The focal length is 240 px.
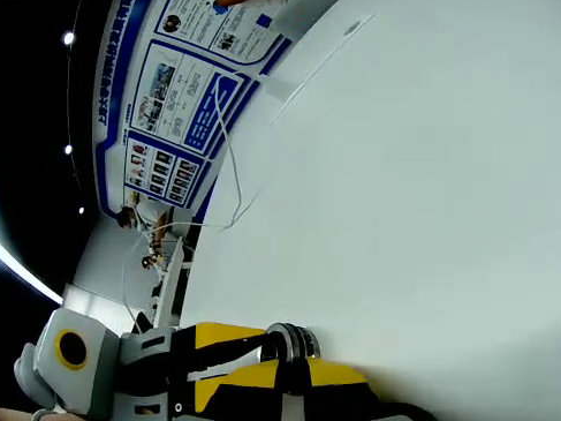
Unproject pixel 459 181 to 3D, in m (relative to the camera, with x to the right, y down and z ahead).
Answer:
(0.078, -0.016, 0.087)

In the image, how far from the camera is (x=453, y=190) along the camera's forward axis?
0.088 m

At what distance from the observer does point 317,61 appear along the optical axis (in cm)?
39.0

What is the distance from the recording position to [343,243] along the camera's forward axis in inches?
5.54

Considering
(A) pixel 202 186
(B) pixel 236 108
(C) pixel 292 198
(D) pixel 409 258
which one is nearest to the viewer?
(D) pixel 409 258

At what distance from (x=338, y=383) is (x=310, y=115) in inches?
11.08

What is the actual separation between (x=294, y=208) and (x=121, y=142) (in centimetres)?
327.5

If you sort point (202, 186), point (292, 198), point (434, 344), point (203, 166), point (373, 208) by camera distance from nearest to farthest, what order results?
point (434, 344) < point (373, 208) < point (292, 198) < point (203, 166) < point (202, 186)

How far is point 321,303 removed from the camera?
0.135 m

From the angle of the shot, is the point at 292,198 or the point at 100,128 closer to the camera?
the point at 292,198

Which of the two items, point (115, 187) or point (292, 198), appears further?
point (115, 187)

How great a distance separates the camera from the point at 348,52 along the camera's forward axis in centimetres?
27.7

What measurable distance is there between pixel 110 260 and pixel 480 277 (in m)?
4.504

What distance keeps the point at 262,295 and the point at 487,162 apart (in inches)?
7.70

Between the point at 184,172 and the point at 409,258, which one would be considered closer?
the point at 409,258

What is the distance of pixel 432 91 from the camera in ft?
0.393

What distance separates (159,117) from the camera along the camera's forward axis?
234.3cm

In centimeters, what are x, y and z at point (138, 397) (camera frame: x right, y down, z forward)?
(-10.2, 12.3, 11.0)

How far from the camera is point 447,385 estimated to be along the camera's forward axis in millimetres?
53

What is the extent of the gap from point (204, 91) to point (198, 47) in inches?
19.13

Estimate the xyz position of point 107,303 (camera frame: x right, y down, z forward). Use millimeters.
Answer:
(-2881, 1402, 3052)

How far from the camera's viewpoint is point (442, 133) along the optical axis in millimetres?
104

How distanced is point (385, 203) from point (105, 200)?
458.0cm
